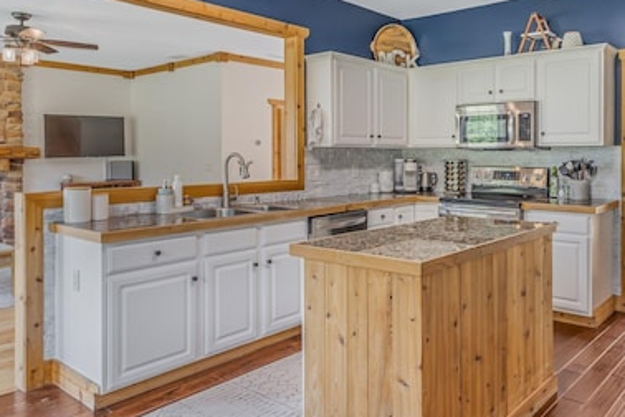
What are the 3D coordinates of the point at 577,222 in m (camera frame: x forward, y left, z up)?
(3.88, -2.02, -0.11)

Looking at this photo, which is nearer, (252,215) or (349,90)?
(252,215)

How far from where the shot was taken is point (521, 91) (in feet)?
14.6

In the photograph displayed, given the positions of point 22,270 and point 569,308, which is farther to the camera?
point 569,308

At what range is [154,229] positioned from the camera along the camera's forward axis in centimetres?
308

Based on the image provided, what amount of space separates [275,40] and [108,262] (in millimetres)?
4286

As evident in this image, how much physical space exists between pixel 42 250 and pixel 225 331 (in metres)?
1.12

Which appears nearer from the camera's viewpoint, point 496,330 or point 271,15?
point 496,330

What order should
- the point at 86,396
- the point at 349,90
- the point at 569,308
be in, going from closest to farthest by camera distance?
the point at 86,396 → the point at 569,308 → the point at 349,90

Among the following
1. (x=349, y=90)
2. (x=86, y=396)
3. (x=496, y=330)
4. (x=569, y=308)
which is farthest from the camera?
(x=349, y=90)

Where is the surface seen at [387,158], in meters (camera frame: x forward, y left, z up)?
(5.66, -0.81, 0.53)

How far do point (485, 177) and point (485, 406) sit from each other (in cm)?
310

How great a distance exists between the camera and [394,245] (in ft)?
7.13

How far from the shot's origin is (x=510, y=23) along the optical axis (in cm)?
478

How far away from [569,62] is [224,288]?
3.17 metres

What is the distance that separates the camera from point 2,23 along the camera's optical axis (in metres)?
6.31

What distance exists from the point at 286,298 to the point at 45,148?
5727mm

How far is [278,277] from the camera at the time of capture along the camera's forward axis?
3.76 meters

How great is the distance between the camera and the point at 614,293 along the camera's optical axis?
13.8 ft

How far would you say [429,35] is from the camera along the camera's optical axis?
5.44 m

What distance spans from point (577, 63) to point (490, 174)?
1278 millimetres

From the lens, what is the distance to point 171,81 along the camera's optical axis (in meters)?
8.55

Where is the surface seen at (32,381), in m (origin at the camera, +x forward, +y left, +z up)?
(3.30, 1.53, -0.96)
